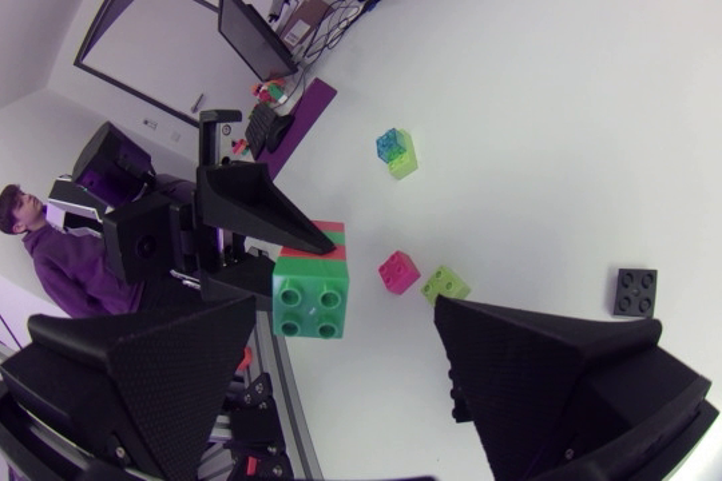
The span of the green brick at (309, 279) from edge to edge is 3 centimeters.
